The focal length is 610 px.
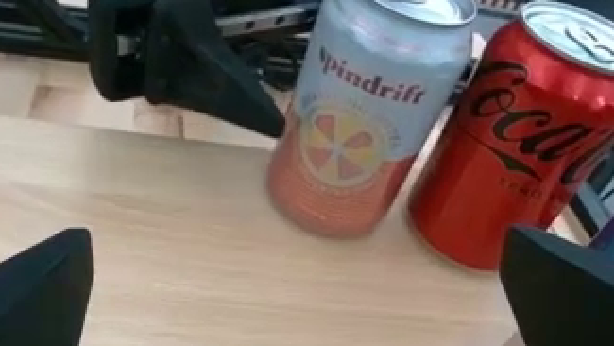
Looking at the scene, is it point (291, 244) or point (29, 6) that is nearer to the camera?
point (291, 244)

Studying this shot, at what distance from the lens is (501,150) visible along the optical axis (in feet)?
0.871

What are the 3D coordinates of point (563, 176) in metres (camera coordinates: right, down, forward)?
(0.108, 0.001, 0.270)

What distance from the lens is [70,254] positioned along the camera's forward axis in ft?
0.302

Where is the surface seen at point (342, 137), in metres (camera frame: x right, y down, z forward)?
(0.013, -0.014, 0.245)

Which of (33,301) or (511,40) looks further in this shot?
(511,40)

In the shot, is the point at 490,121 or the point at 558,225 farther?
the point at 558,225

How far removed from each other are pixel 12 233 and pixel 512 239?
21.3 cm

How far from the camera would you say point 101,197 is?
10.96 inches

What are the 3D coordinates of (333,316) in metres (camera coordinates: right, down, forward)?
(0.010, 0.062, 0.269)

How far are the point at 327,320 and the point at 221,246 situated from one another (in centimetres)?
5.7

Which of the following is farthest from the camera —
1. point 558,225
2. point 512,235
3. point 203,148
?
point 558,225

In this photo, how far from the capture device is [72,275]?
3.68 inches

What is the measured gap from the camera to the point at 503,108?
25.9cm

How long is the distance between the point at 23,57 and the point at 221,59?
36.4 centimetres

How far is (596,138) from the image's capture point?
256 mm

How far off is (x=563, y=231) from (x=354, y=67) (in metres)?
0.188

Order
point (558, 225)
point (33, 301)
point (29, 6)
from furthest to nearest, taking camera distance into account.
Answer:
point (29, 6), point (558, 225), point (33, 301)

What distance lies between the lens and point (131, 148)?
0.307 metres

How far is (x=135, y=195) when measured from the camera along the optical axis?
0.285 metres

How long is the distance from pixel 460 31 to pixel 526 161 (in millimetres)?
64

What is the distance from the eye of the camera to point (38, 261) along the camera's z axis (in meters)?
0.086

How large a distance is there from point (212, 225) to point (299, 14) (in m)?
0.133
